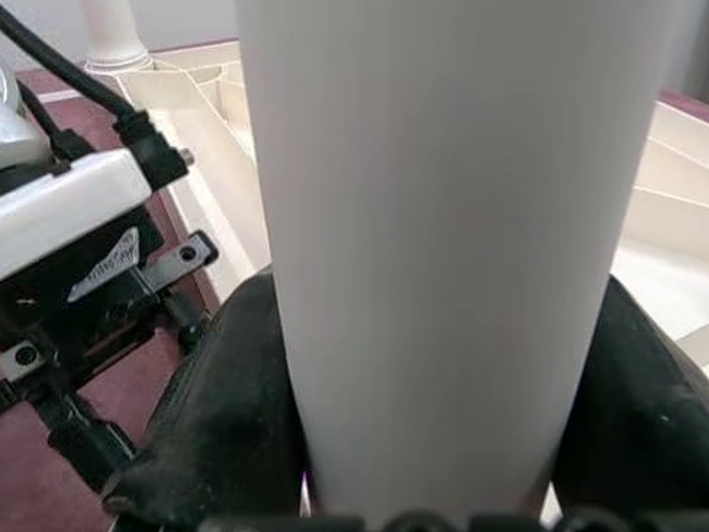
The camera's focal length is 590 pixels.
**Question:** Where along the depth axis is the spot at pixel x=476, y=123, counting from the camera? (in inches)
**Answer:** About 2.3 inches.

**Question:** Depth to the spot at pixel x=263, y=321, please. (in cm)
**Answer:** About 7.0 centimeters.

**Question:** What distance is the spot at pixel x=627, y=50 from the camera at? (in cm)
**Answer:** About 6.0 centimeters.

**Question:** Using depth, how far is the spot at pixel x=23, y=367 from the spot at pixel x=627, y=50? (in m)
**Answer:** About 0.166 meters.

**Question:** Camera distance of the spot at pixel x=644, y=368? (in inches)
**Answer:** About 2.4 inches.

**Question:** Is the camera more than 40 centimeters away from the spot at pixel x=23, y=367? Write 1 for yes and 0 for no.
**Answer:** 0

